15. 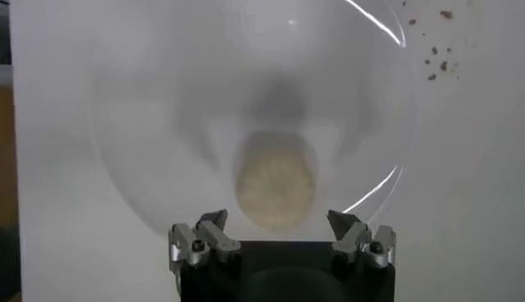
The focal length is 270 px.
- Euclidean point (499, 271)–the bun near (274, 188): 11.4 in
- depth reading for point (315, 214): 11.1 in
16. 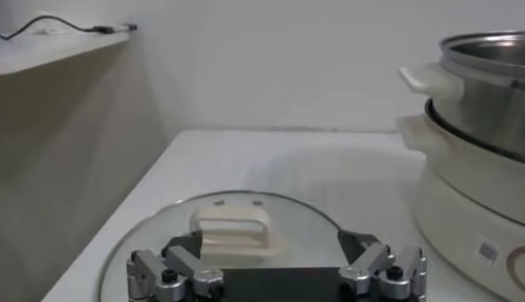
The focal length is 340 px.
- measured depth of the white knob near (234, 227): 14.3 in
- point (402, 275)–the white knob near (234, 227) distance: 8.9 in
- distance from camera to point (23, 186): 35.3 in
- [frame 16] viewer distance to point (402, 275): 6.3 in
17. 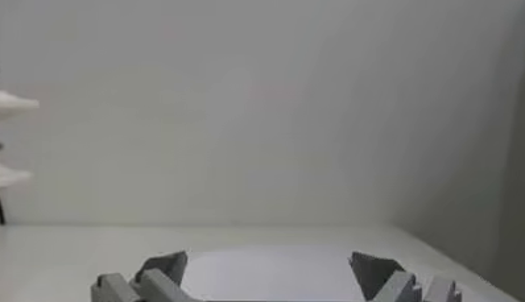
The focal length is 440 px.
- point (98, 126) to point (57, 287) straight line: 11.1 in
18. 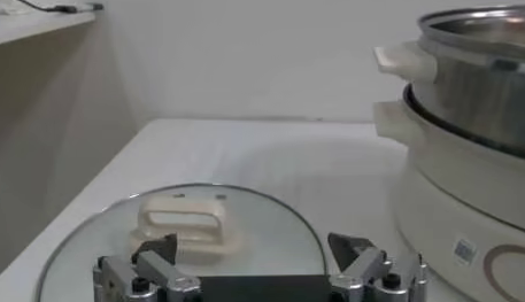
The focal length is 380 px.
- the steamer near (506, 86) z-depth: 10.7 in
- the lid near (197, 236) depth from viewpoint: 14.6 in
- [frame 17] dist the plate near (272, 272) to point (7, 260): 12.7 in
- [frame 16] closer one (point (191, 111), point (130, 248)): point (130, 248)
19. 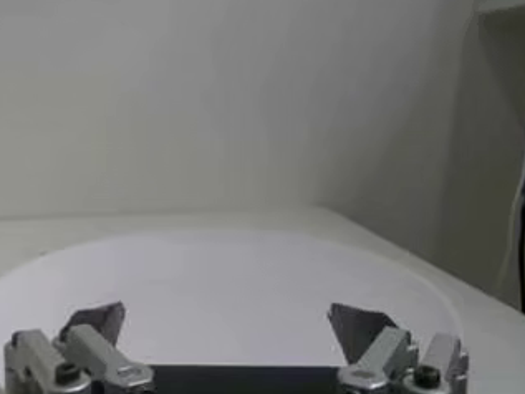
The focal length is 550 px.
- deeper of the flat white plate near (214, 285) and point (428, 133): point (428, 133)
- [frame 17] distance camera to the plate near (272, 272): 18.5 in
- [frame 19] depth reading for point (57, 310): 14.8 in
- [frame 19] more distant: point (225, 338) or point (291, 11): point (291, 11)
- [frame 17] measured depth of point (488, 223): 30.2 in
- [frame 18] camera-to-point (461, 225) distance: 12.9 in
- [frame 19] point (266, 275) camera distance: 18.8 in
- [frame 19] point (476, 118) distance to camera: 32.8 in
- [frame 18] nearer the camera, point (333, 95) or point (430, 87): point (430, 87)
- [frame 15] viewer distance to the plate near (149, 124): 10.3 in
